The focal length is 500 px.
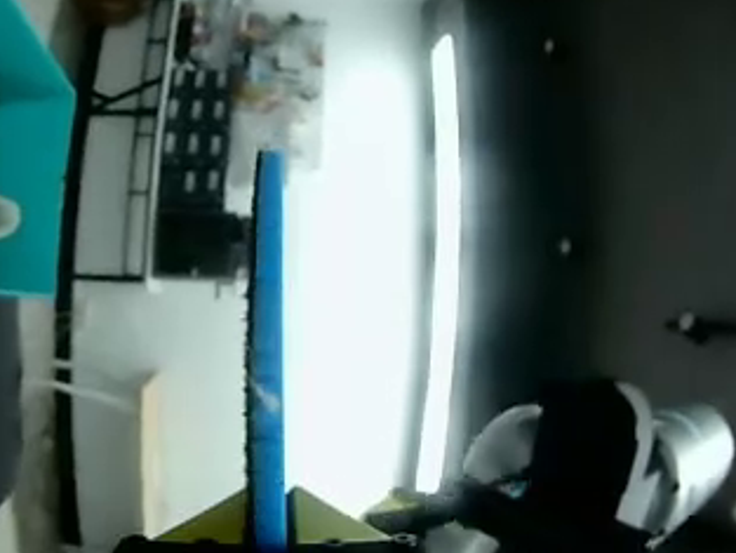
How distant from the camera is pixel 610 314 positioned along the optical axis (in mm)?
2704

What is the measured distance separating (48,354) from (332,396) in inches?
73.66

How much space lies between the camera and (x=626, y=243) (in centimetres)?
259.0

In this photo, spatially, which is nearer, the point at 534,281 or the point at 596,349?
the point at 596,349

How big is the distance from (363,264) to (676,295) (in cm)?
195.0

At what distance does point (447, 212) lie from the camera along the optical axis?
3034 mm

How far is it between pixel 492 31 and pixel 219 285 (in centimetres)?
264.5

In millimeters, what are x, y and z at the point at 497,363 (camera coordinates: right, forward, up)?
(891, 3271, -574)

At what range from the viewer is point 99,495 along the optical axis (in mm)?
2803

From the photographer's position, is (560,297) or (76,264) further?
(560,297)

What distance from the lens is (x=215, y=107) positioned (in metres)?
2.705

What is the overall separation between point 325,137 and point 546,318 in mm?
1950

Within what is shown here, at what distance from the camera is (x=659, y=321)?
2.315 m

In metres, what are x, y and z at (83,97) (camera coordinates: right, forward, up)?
(-1.853, 2.793, 1.247)

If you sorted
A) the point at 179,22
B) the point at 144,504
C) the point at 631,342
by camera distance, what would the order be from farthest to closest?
the point at 179,22 > the point at 631,342 > the point at 144,504

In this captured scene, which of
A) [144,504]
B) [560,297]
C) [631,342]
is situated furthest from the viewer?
[560,297]

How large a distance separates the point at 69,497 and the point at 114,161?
234.9cm

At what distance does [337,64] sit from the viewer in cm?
333.8

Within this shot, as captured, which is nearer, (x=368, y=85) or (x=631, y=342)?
(x=631, y=342)

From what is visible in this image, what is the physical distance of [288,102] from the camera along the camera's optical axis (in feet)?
10.531

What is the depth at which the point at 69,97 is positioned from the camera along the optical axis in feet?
1.809

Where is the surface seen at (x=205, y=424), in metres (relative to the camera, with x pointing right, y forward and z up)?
(-1.009, 2.929, -0.943)

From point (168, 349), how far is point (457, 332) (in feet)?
5.858
